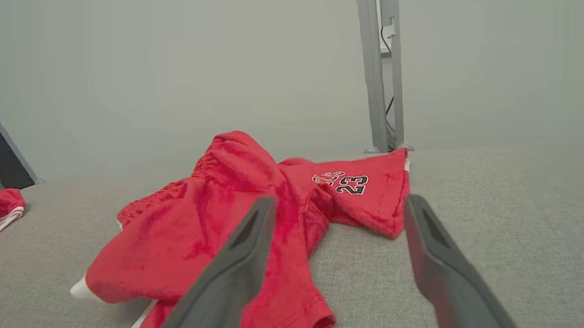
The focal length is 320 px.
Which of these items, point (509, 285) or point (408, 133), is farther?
point (408, 133)

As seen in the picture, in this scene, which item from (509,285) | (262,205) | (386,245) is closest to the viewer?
(262,205)

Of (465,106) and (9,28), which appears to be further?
(9,28)

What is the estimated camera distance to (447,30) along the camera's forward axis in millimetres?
556

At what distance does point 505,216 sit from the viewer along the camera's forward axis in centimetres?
24.0

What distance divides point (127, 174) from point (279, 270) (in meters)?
0.41

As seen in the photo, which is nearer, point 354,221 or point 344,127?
point 354,221

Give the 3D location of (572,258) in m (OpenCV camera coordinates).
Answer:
(0.190, 0.064, 0.188)

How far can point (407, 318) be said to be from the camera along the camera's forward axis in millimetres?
180

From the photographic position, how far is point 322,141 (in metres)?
0.71

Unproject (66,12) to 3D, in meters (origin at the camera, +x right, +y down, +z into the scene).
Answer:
(-0.461, -0.310, 0.712)

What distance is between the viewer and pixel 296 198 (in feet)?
0.89

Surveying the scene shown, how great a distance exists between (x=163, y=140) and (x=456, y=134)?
2.200 feet

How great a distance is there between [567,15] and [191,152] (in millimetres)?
809

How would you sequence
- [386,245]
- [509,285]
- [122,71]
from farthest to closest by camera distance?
[122,71], [386,245], [509,285]

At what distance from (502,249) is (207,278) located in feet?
0.73

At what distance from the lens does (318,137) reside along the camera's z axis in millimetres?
714

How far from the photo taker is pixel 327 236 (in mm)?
266

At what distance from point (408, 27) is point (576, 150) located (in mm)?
368

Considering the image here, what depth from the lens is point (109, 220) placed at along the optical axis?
38.2 centimetres

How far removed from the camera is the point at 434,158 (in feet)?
1.20

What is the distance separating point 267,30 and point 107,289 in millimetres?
550

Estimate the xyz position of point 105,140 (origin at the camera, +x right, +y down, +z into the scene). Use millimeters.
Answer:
(-455, -57, 842)
